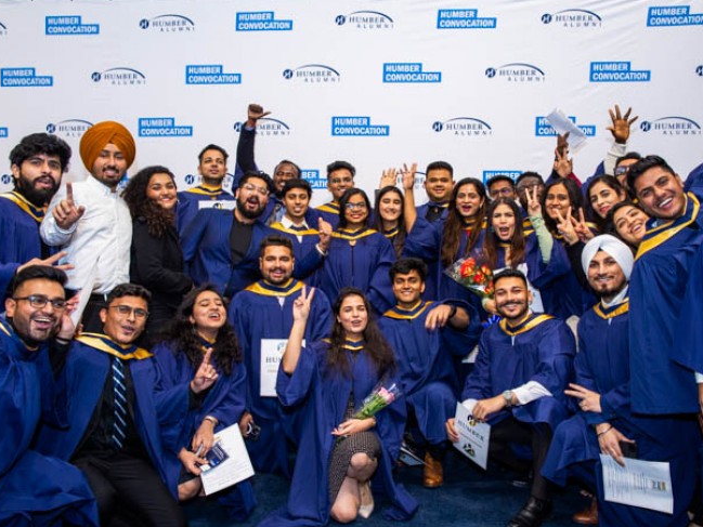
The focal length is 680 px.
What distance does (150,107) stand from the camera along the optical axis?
299 inches

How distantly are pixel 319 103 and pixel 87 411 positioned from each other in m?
4.50

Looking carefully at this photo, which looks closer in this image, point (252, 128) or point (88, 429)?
point (88, 429)

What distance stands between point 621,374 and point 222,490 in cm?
242

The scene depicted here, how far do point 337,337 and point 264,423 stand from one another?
85cm

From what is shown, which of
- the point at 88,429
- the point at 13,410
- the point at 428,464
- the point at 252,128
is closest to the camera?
the point at 13,410

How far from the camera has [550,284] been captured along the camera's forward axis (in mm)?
4966

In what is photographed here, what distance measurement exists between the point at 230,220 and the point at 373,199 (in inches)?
91.3

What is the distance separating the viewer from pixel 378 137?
732cm

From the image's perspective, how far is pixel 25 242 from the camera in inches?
162

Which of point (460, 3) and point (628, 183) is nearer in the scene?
point (628, 183)

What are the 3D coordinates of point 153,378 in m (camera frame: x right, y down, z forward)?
(-1.16, 0.67, 4.05)

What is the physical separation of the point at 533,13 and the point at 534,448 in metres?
4.85

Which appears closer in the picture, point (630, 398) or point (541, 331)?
point (630, 398)

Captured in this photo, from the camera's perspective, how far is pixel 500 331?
4553 millimetres

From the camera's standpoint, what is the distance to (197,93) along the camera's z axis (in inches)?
296

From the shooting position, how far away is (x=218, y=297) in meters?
4.45

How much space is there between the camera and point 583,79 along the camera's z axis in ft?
23.3

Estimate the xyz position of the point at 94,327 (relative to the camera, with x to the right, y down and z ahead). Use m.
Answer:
(-1.62, 0.40, 4.38)

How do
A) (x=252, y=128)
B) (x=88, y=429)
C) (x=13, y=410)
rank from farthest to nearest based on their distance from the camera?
(x=252, y=128)
(x=88, y=429)
(x=13, y=410)

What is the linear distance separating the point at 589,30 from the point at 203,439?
568 centimetres

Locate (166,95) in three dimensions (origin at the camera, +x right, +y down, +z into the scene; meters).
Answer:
(-2.02, -1.84, 7.57)

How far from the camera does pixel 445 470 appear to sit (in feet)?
16.2
